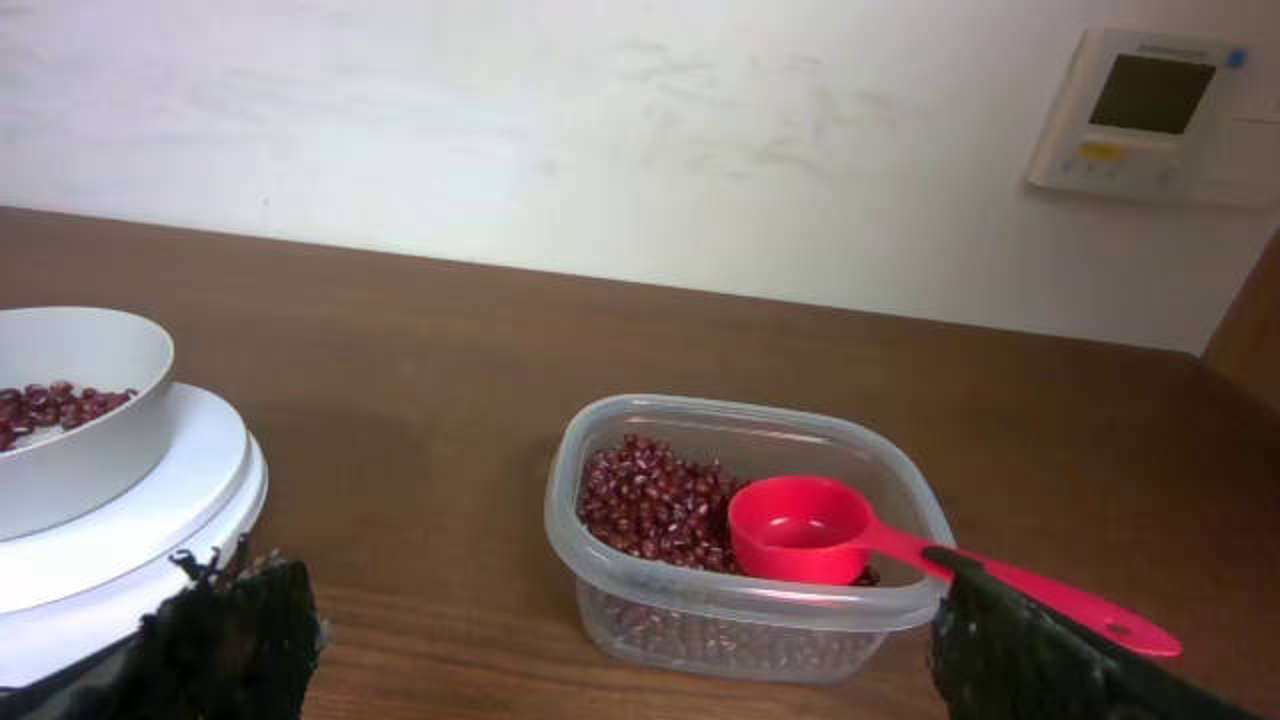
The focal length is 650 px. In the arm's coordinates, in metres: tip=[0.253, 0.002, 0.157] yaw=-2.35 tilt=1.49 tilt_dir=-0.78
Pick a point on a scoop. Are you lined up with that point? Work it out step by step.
Scoop: pixel (807, 529)
Going straight down, the gripper lands: below the image
Offset right in the image ≈ 0.088 m
Offset up in the image ≈ 0.149 m
Image right, in the arm's axes = (cos(yaw), sin(yaw)) = (cos(-2.35), sin(-2.35)) = (-0.703, -0.711)
Image up, in the arm's axes = (-sin(yaw), cos(yaw)) = (0.711, -0.703)
Move = offset right × image right + offset up × image up = 0.088 × (-0.703, -0.711) + 0.149 × (0.711, -0.703) = (0.044, -0.167) m
Goal = tip + move = (0.253, 0.002) + (0.044, -0.167) = (0.297, -0.165) m
Length of the move = √(0.044² + (-0.167)²) = 0.173 m
Lined up (within 0.02 m)? 0.173 ≥ 0.02, so no
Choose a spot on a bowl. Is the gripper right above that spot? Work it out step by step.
Bowl: pixel (101, 349)
Going straight down, the gripper lands: below the image
Offset right in the image ≈ -0.246 m
Offset up in the image ≈ 0.197 m
Image right, in the arm's axes = (cos(yaw), sin(yaw)) = (cos(-2.35), sin(-2.35)) = (-0.703, -0.711)
Image up, in the arm's axes = (-sin(yaw), cos(yaw)) = (0.711, -0.703)
Move = offset right × image right + offset up × image up = -0.246 × (-0.703, -0.711) + 0.197 × (0.711, -0.703) = (0.313, 0.036) m
Goal = tip + move = (0.253, 0.002) + (0.313, 0.036) = (0.566, 0.038) m
Length of the move = √(0.313² + 0.036²) = 0.315 m
Lined up (within 0.02 m)? 0.315 ≥ 0.02, so no
